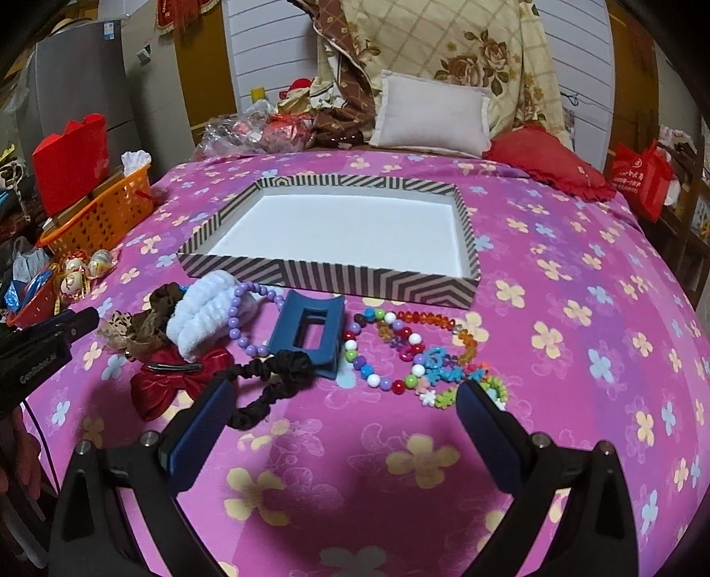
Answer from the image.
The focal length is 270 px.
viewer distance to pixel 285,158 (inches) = 26
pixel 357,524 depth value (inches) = 5
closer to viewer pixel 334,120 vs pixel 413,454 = pixel 413,454
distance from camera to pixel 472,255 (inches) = 9
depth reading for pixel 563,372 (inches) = 7
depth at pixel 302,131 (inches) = 32
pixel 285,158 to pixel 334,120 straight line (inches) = 11
